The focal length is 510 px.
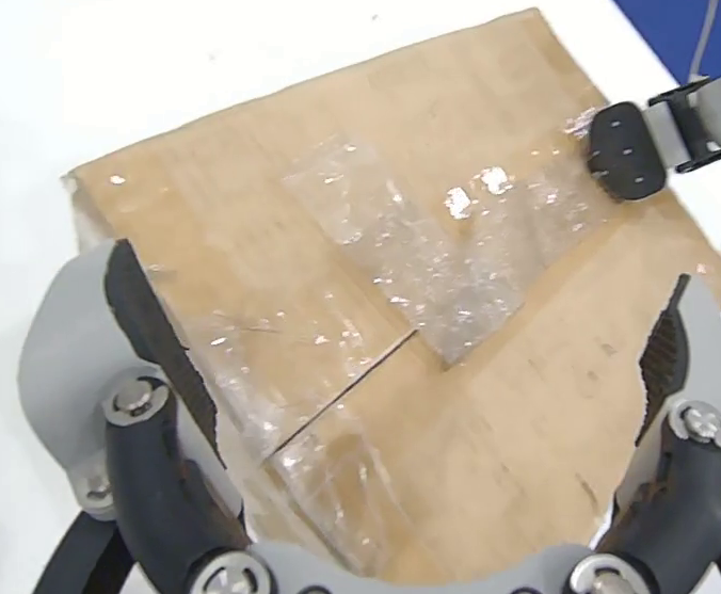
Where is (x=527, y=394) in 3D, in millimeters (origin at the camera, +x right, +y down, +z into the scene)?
(75, 44, 228)

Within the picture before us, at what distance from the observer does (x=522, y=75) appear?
0.980 ft

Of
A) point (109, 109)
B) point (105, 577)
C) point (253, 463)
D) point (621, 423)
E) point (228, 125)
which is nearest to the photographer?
point (105, 577)

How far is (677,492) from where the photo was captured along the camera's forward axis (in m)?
0.072

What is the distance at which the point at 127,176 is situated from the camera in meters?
0.185

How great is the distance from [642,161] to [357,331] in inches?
8.01

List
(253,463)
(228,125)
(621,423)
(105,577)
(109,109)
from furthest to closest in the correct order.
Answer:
(109,109) → (621,423) → (228,125) → (253,463) → (105,577)

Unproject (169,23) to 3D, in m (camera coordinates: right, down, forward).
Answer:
(-0.150, -0.212, 0.395)

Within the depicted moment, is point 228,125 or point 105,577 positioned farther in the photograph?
point 228,125

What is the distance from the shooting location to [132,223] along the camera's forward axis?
181 mm

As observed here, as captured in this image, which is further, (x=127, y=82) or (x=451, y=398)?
(x=127, y=82)

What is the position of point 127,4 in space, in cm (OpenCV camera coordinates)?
(-17.9, -22.3, 38.6)

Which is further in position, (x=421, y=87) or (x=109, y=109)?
(x=109, y=109)

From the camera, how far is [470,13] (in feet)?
1.785

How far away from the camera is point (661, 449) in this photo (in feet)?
0.266

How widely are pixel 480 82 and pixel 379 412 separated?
197mm

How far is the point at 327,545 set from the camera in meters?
0.176

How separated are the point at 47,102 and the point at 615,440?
1.306 feet

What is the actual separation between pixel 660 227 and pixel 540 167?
0.318 feet

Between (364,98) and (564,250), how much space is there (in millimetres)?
132

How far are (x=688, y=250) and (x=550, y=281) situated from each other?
12.7 centimetres

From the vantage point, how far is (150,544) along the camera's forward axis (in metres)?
0.068

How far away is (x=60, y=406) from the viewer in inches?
3.35
